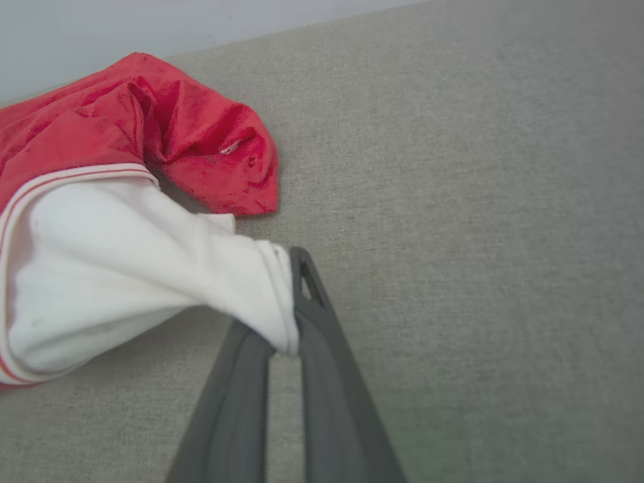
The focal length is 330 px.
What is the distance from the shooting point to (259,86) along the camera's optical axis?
0.251 meters

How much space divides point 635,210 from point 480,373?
0.114 meters

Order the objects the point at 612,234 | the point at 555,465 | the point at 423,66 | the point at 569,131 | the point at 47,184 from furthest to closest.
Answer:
1. the point at 423,66
2. the point at 569,131
3. the point at 612,234
4. the point at 555,465
5. the point at 47,184

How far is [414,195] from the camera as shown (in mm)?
181

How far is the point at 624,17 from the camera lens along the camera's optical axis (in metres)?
0.268

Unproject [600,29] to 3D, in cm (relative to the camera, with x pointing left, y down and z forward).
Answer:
(-21.1, -16.1, 25.8)

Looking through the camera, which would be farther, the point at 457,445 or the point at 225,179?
the point at 225,179

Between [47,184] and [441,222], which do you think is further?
[441,222]

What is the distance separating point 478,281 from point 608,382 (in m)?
0.058

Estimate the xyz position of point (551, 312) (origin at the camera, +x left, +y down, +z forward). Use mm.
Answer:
(-96, 30, 148)

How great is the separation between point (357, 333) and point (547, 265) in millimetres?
91

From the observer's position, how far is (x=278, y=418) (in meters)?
0.135

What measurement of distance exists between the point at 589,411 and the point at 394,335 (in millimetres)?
75

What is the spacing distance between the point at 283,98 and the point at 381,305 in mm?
167

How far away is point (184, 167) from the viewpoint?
0.605 ft

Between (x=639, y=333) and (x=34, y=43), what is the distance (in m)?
0.745

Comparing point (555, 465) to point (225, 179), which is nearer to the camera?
point (555, 465)

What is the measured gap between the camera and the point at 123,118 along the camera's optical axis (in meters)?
0.168

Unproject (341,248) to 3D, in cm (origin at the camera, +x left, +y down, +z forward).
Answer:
(-0.9, 0.3, 16.8)

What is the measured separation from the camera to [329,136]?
0.209 m

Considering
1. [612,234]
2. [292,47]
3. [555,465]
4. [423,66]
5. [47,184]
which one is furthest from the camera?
[292,47]

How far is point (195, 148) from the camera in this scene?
0.187 m

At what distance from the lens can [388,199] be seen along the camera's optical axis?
18.1 cm
